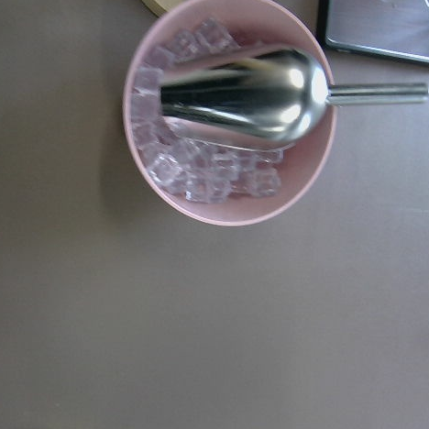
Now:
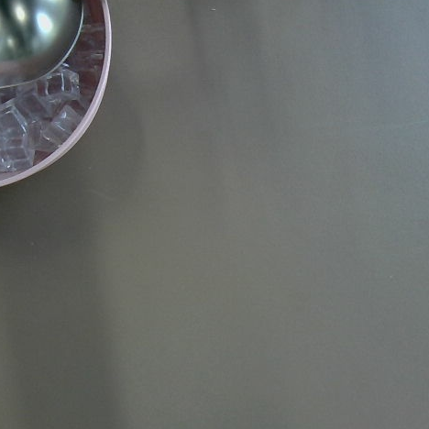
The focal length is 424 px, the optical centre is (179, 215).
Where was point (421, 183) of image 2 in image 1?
[397, 233]
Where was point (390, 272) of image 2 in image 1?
[367, 288]
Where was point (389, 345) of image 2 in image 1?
[355, 336]
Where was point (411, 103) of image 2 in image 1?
[405, 178]
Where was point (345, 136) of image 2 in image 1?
[364, 192]
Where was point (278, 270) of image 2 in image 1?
[304, 278]
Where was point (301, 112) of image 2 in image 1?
[344, 169]
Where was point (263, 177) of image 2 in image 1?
[310, 210]
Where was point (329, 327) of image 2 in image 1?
[325, 321]
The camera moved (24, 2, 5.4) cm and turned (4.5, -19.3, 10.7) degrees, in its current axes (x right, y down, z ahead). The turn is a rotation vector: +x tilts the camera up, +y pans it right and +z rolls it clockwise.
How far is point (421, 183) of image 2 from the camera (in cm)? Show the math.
In image 1: (397, 233)
Lens distortion: small
Without the rotation = (397, 233) rotated by (-4.5, 19.3, -10.7) degrees = (629, 208)
Parallax in x = 629 - 421 = 208 px
Pixels from centre = 629 - 179 = 450 px
Depth = (focal length × move right - pixels from centre × move ahead) / parallax = (424 × 24 - 450 × 5.4) / 208 = (10176 - 2430) / 208 = 7746 / 208 = 37.2 cm
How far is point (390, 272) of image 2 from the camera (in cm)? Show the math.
In image 1: (367, 288)
Lens distortion: small
Without the rotation = (367, 288) rotated by (-4.5, 19.3, -10.7) degrees = (600, 284)
Parallax in x = 600 - 390 = 210 px
Pixels from centre = 600 - 179 = 421 px
Depth = (focal length × move right - pixels from centre × move ahead) / parallax = (424 × 24 - 421 × 5.4) / 210 = (10176 - 2273.4) / 210 = 7902.6 / 210 = 37.6 cm
